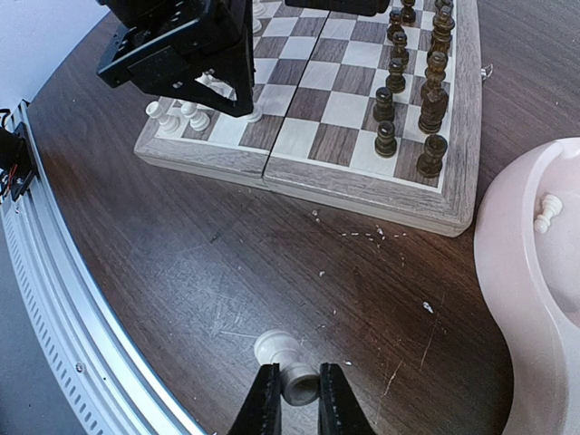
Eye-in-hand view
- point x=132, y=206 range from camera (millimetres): 270
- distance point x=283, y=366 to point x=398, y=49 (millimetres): 226
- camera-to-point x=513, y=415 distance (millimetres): 142
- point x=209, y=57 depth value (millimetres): 131
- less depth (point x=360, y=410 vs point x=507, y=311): point x=360, y=410
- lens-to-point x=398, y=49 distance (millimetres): 205
